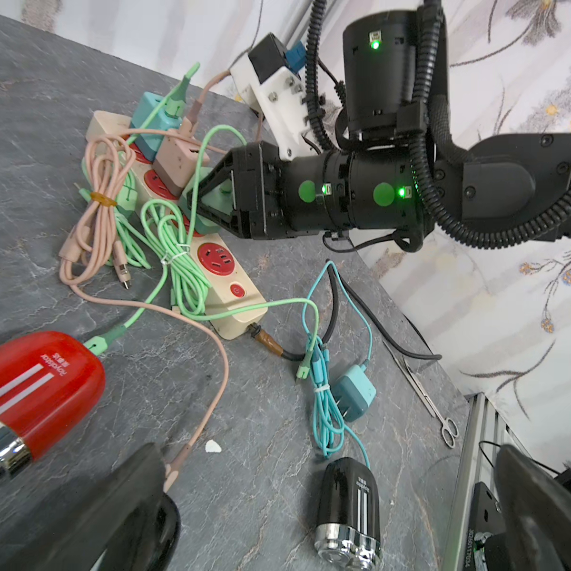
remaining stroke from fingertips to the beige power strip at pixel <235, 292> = 20 cm
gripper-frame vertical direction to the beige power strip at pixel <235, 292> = down
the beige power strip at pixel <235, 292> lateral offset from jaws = 9 cm left
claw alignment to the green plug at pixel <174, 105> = 14 cm left; 9 cm up
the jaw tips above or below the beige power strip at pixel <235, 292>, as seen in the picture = below
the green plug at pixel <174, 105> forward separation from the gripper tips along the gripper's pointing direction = 26 cm
